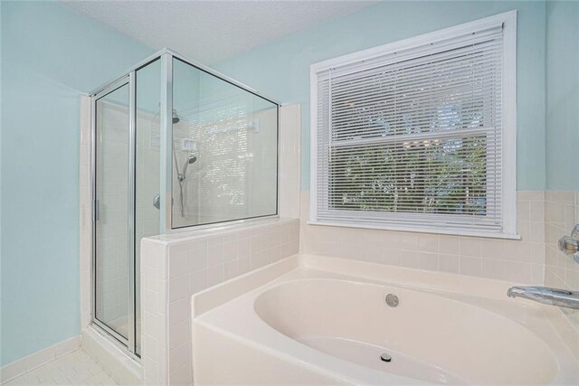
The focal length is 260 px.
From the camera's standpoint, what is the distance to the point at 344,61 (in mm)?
1966

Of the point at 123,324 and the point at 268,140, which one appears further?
the point at 268,140

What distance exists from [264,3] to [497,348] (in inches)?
99.1

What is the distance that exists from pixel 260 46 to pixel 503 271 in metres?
2.51

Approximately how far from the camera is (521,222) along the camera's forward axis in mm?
1461

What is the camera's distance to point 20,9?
5.48ft

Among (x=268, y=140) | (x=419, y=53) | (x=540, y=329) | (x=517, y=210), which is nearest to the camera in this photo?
(x=540, y=329)

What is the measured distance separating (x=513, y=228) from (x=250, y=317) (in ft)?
5.00

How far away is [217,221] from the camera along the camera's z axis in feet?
5.48

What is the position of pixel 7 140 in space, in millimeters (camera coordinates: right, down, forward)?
(-1742, -324, 1616)

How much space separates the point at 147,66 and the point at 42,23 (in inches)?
37.6

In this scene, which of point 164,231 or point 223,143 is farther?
point 223,143

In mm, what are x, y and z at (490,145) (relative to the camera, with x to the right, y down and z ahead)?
(1174, -280, 1525)

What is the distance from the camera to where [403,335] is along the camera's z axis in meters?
1.60

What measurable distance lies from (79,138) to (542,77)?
297 cm

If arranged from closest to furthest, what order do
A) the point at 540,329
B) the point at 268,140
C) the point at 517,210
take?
the point at 540,329 < the point at 517,210 < the point at 268,140

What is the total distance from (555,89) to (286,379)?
1.82m

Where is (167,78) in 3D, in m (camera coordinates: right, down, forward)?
(-0.64, -0.60, 1.37)

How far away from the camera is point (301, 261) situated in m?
2.13

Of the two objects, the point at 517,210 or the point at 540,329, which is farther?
the point at 517,210

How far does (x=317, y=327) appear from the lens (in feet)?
5.78

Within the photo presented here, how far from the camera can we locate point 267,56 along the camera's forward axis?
93.0 inches

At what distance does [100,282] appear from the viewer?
6.42ft
